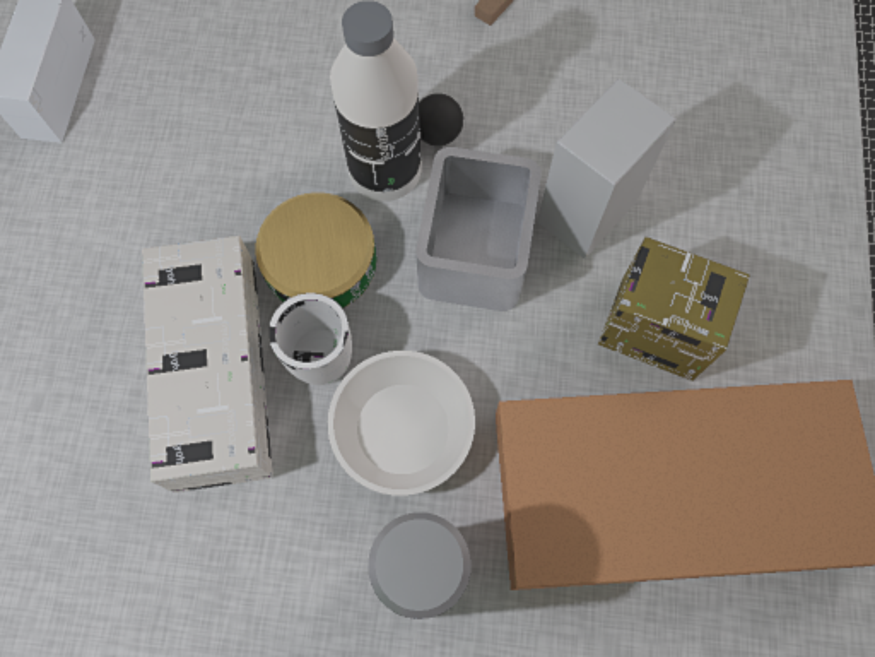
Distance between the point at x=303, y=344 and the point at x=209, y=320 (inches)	2.9
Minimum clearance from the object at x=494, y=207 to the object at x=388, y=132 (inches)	0.7
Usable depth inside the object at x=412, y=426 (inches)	1.0
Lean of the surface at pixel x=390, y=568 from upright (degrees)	90
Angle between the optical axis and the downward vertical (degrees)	19
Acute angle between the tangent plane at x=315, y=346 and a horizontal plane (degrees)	0
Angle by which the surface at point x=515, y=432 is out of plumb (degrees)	90
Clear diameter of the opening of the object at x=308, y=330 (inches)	1.7
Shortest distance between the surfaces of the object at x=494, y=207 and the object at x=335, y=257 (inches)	1.3
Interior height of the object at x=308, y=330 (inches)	2.1
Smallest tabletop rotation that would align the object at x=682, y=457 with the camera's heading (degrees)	87
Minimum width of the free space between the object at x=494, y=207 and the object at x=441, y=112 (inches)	1.2
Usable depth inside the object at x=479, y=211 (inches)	2.2
